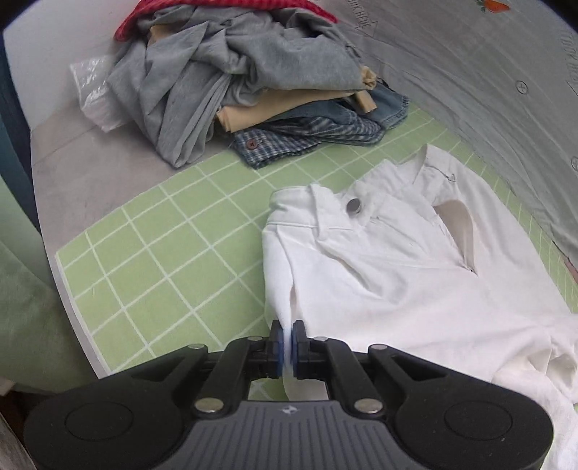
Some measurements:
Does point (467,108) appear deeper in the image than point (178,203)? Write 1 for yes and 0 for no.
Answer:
1
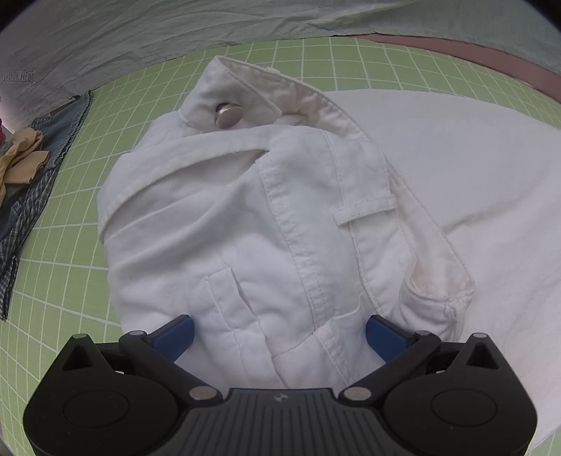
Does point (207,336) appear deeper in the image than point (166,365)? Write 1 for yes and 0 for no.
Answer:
1
